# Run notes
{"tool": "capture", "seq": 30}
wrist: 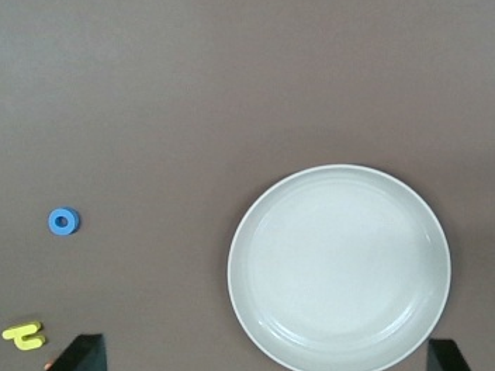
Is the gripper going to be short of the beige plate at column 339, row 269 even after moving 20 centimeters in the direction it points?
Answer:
Yes.
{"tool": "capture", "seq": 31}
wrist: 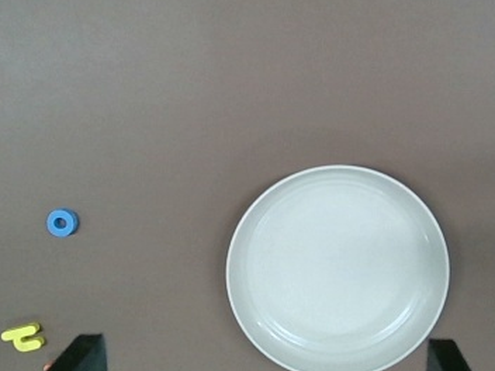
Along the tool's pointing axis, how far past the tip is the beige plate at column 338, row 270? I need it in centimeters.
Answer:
33.2 centimeters along the approach axis.
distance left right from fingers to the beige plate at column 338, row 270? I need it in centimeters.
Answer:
Around 4.3 centimeters right.
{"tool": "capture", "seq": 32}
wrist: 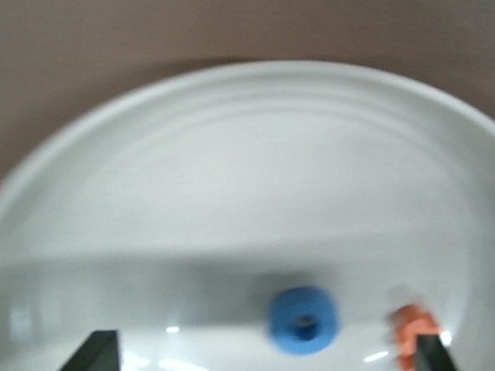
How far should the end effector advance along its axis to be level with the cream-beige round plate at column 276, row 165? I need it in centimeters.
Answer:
I'd say 1.3 centimeters.
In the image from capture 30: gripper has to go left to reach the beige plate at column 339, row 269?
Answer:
No.
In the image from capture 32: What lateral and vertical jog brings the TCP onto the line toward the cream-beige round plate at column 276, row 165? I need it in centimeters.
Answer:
You'd go 0.1 centimeters right and 5.5 centimeters up.
